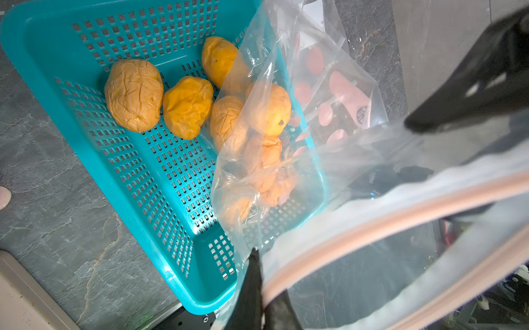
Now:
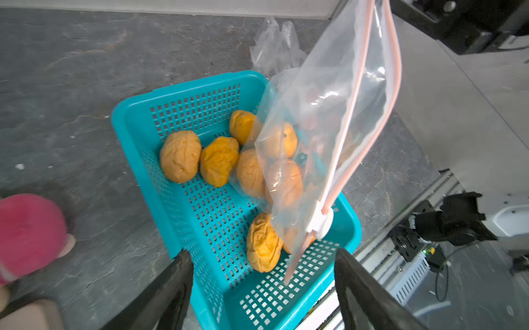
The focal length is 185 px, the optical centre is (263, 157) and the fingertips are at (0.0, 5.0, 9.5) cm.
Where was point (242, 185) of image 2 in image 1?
[215, 143]
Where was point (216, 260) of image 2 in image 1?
[186, 210]
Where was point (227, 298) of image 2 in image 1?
[197, 242]
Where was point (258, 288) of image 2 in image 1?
[226, 234]
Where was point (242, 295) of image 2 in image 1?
[211, 239]
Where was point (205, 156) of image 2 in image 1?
[169, 103]
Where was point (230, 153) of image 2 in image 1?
[202, 103]
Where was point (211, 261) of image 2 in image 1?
[181, 211]
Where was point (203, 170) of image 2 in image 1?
[167, 120]
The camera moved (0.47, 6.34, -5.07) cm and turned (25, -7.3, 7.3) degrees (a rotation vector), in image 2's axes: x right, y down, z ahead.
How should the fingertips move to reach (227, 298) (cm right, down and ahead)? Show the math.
Match in image 1: (197, 242)
Lens distortion: small
With the camera's turn undone = (197, 242) rotated by (-25, 7.3, -7.3) degrees = (223, 378)
Shift in y = 378 − 298 = 80 px
Pixels from centre = 378 − 157 = 221 px
Depth = (focal length × move down − pixels from centre × move ahead) ÷ shift = (185 × 6.34 − 221 × (-5.07)) ÷ 80 = (1172.9 − (-1120.47)) ÷ 80 = 2293.37 ÷ 80 = 28.7 cm
Right of the camera ≈ -5.6 cm
Down from the camera ≈ 20.6 cm
Offset = (right, down, depth) − fingertips = (-5.6, 20.6, 28.7) − (0.0, 5.0, 9.5) = (-5.6, 15.6, 19.2) cm
Between the fingers? no
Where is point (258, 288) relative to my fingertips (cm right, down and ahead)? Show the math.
Match in image 1: (226, 234)
Lens distortion: small
With the camera's turn undone = (226, 234) rotated by (-25, 7.3, -7.3) degrees = (261, 361)
Shift in y = 361 − 288 = 73 px
Pixels from centre = 361 − 157 = 204 px
Depth = (focal length × move down − pixels from centre × move ahead) ÷ shift = (185 × 6.34 − 204 × (-5.07)) ÷ 73 = (1172.9 − (-1034.28)) ÷ 73 = 2207.18 ÷ 73 = 30.2 cm
Right of the camera ≈ -0.9 cm
Down from the camera ≈ 20.1 cm
Offset = (right, down, depth) − fingertips = (-0.9, 20.1, 30.2) − (0.0, 5.0, 9.5) = (-0.9, 15.1, 20.7) cm
Between the fingers? no
